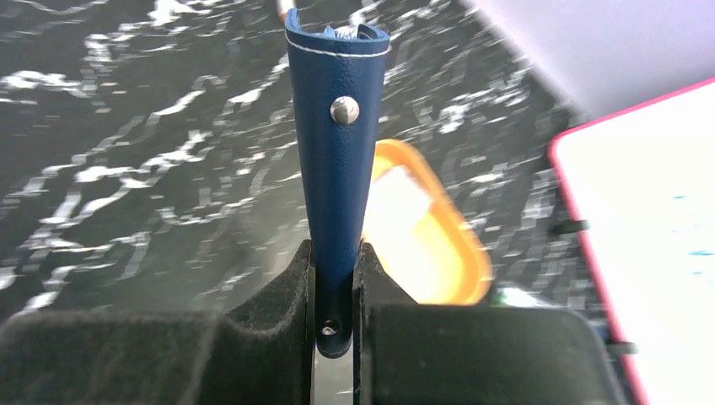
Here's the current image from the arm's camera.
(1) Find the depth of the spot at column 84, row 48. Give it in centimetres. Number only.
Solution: 35.0
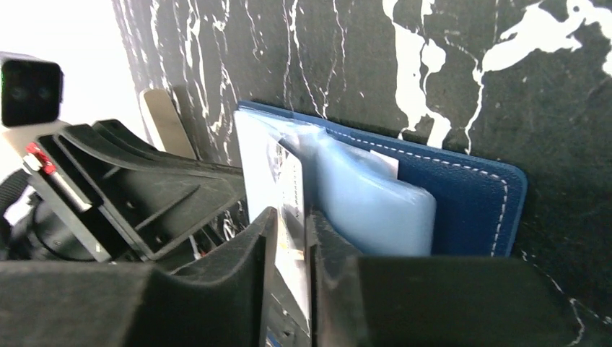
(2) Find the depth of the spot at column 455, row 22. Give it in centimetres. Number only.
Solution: 8.1
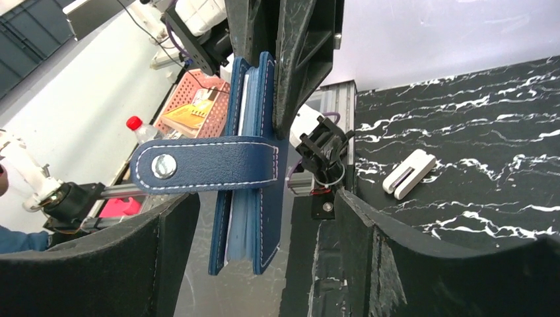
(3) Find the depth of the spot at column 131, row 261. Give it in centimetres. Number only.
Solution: 7.8
